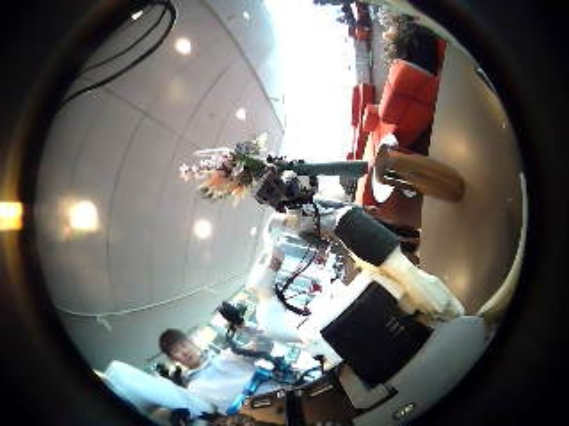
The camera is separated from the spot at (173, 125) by 120 cm.
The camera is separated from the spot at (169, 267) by 151 cm.
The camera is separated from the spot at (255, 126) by 270 cm.
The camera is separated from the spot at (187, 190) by 167 cm.
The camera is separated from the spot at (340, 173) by 32 cm.
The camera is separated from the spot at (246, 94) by 216 cm.
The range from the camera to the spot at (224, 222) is 252 cm.
